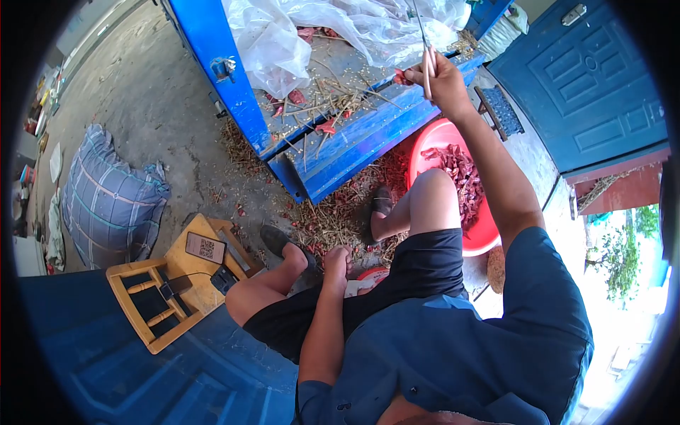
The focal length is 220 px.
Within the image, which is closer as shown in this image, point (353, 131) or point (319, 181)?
point (353, 131)

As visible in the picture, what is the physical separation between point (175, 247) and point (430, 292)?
819 mm

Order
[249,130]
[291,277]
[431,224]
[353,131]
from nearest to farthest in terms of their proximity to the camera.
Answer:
[249,130] → [353,131] → [431,224] → [291,277]

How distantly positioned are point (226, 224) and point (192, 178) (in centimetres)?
36.8

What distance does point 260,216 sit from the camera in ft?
3.072

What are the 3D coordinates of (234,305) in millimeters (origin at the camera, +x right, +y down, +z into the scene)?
(-270, 233, 443)

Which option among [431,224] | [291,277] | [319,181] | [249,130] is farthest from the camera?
[291,277]

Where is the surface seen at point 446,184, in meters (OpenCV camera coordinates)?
(0.263, -0.067, 0.520)

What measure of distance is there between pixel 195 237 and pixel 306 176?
459 mm

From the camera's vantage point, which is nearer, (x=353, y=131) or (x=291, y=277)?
(x=353, y=131)

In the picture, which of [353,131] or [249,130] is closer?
[249,130]

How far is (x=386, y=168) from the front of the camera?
1.023 metres

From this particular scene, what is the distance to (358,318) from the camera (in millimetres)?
463

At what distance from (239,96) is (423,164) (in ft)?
3.262

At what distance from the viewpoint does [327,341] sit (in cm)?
39.9

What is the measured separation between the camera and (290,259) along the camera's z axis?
2.612ft

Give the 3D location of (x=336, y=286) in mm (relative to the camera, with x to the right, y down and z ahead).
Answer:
(-22, 177, 486)

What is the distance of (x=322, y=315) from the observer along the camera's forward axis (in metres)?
0.445

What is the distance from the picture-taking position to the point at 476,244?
956 mm

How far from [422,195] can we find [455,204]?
3.73 inches

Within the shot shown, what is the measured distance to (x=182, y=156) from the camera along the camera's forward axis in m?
0.897

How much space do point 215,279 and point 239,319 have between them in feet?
0.685

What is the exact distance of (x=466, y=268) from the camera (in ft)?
3.598
